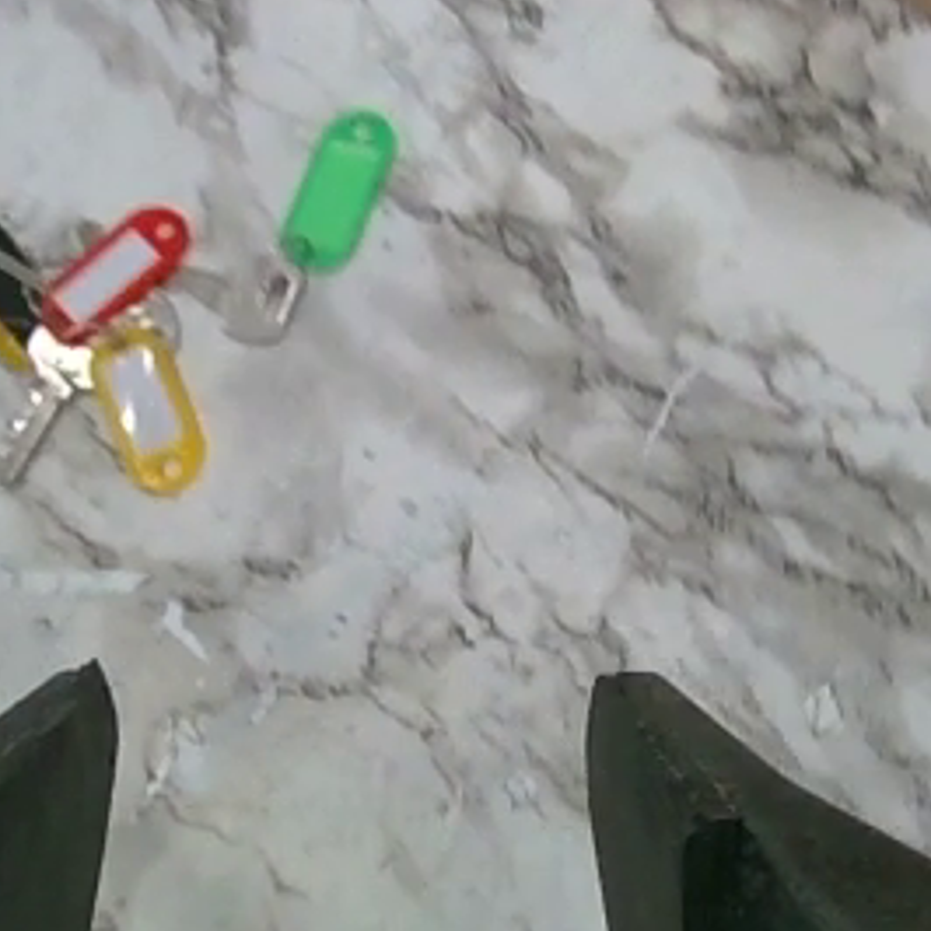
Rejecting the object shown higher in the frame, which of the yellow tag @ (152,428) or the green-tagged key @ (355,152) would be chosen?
the yellow tag
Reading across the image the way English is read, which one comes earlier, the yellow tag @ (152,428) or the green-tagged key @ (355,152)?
the yellow tag
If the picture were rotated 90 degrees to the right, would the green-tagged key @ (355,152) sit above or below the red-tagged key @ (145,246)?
below
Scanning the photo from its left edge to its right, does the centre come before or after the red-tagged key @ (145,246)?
after
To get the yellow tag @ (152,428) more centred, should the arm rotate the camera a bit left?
yes
